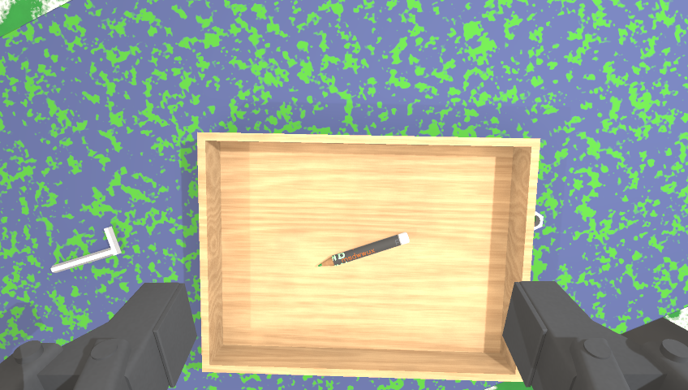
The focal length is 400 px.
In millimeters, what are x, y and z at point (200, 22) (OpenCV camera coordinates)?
(-130, -157, 362)

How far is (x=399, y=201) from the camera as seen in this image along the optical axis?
0.372 metres

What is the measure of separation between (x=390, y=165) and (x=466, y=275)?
0.127 m

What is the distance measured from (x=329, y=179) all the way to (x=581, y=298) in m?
0.266

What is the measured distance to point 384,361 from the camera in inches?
14.45

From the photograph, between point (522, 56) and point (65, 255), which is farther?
point (65, 255)

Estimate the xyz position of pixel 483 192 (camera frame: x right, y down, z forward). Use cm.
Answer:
(12.9, -0.2, 37.0)

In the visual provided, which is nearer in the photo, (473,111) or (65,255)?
(473,111)

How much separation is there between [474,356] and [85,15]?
48.0cm

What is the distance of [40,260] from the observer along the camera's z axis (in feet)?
1.279

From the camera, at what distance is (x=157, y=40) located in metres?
0.364

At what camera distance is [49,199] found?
0.383m

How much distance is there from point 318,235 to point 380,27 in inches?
7.80

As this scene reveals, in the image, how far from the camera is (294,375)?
0.397m

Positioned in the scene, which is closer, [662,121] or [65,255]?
[662,121]

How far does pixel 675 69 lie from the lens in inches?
14.03

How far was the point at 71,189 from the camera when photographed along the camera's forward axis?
1.251 ft
